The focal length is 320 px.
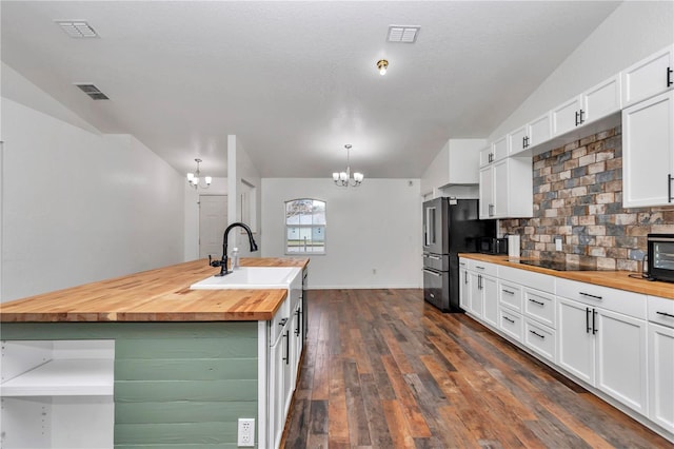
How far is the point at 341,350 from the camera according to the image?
3252mm

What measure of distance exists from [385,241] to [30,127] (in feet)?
18.8

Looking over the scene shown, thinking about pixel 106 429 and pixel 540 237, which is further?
pixel 540 237

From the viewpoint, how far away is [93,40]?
3.03 metres

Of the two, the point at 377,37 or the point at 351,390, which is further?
the point at 377,37

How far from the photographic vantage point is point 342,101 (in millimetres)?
4008

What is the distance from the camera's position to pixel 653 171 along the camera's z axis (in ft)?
6.92

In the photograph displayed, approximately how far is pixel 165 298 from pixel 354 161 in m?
4.88

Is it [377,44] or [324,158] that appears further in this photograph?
[324,158]

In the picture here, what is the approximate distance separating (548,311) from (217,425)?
2.72 meters

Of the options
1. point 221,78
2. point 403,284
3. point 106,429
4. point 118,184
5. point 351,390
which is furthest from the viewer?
point 403,284

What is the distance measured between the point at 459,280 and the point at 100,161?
17.9 ft

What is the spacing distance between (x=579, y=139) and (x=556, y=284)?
5.00 feet

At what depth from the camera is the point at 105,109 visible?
423cm

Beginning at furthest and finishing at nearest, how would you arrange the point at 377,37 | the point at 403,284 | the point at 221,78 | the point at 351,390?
the point at 403,284 > the point at 221,78 > the point at 377,37 > the point at 351,390

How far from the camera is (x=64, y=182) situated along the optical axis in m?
3.89

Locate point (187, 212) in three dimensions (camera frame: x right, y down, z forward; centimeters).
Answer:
(-331, -27, 709)

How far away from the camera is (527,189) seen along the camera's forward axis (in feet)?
12.8

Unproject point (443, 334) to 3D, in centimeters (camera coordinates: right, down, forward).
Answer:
(125, 129, 373)

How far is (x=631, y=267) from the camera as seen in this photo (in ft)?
8.58

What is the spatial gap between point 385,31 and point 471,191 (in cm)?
335

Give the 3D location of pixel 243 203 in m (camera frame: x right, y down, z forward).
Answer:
(-1.69, -0.37, 5.77)

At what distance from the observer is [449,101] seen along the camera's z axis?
401 centimetres
